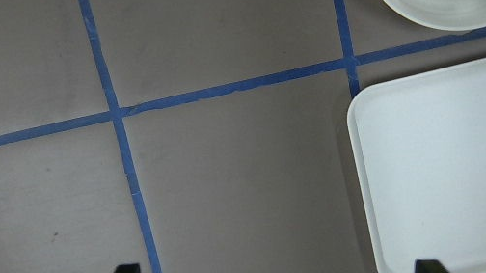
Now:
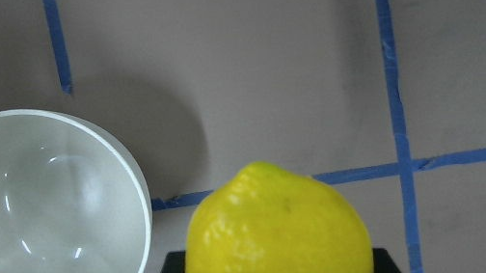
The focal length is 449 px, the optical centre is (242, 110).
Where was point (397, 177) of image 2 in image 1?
[110, 122]
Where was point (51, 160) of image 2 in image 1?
out of view
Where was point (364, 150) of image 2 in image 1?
[83, 103]
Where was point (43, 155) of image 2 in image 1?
out of view
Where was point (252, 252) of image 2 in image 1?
out of view
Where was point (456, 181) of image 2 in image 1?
[156, 122]
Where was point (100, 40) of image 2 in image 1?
out of view
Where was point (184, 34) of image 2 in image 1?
out of view
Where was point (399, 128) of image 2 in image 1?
[107, 84]
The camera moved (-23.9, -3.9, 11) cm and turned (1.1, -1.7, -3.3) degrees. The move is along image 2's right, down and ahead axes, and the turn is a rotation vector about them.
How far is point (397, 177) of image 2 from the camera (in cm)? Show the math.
In image 1: (110, 122)
Lens distortion: small
Corrected for the turn = (110, 122) rotated by (-1.1, 1.7, 3.3) degrees = (124, 123)
Disparity in x = 124 - 397 = -273 px
Pixels from centre = 124 - 242 = -118 px
Depth = (focal length * move right - pixels from centre * move ahead) / disparity = (449 * (-23.9) - (-118) * 11) / (-273) = (-10731.1 - (-1298)) / (-273) = -9433.1 / (-273) = 34.6 cm
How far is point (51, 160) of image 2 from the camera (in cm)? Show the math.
In image 1: out of view, so can't triangulate
Depth by eye ≈ 35.5 cm
